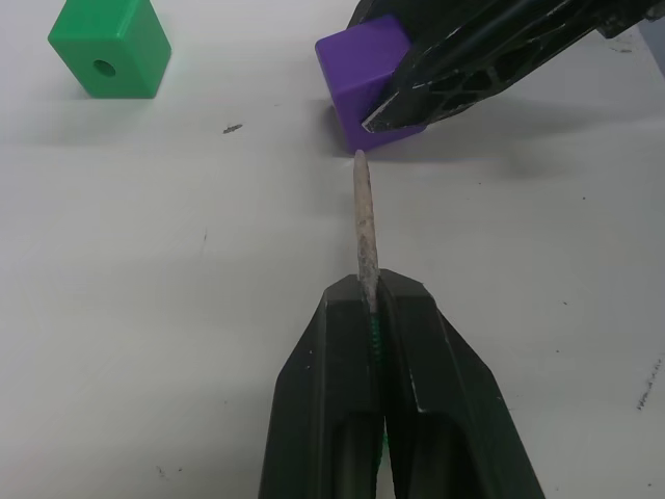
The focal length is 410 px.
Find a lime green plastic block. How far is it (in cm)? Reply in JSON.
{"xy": [111, 42], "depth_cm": 14.4}
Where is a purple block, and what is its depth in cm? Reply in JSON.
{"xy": [358, 57], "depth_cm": 12.2}
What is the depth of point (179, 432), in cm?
10.4
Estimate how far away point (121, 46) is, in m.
0.14
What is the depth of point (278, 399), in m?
0.06
